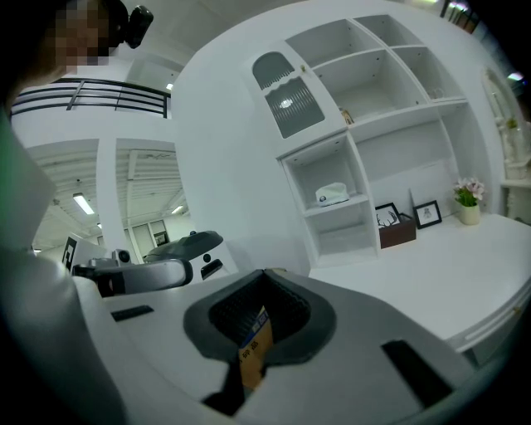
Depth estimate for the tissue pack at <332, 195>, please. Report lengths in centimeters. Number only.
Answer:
45.2
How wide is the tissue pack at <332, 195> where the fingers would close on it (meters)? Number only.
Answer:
0.079
